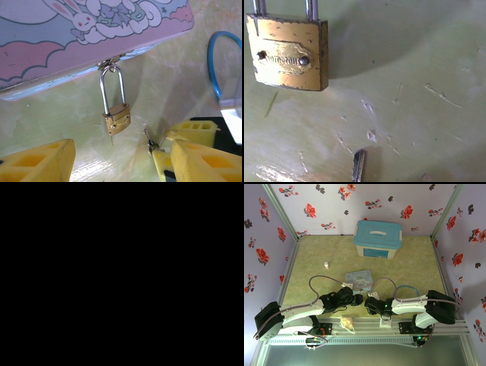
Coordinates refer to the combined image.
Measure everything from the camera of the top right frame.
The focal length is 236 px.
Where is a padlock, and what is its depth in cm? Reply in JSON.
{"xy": [289, 53], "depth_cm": 8.6}
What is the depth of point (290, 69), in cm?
8.8
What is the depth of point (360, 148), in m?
0.10
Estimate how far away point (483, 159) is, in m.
0.09
